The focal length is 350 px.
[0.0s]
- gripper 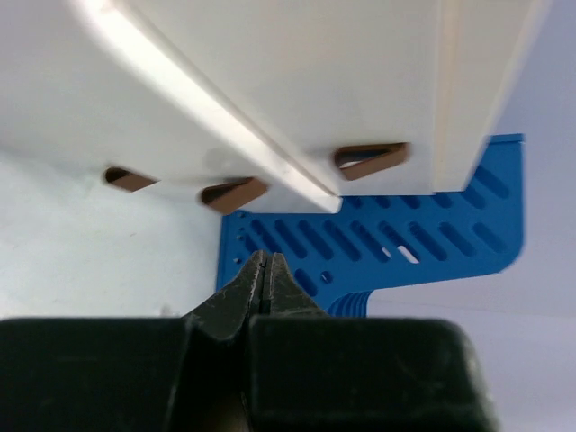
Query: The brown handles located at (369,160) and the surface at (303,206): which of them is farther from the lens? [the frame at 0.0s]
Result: The surface at (303,206).
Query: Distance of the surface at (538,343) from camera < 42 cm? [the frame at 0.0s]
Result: No.
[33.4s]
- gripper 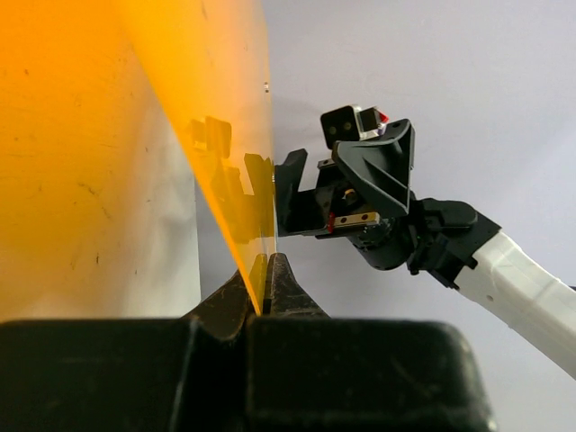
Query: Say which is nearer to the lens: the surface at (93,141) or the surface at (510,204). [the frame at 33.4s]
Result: The surface at (93,141).
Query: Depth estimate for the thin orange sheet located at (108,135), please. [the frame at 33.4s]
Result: 18.5 cm.
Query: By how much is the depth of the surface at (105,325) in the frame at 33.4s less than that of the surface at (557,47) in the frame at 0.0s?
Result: 41.5 cm.
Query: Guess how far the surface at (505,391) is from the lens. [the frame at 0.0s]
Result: 75.9 cm.
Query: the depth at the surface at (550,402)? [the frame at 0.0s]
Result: 72.7 cm.
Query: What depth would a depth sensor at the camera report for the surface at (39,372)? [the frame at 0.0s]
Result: 3.1 cm.
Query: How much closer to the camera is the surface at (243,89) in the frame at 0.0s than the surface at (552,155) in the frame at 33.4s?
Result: 35.6 cm.
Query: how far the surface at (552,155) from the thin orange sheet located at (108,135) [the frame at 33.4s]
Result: 55.1 cm.
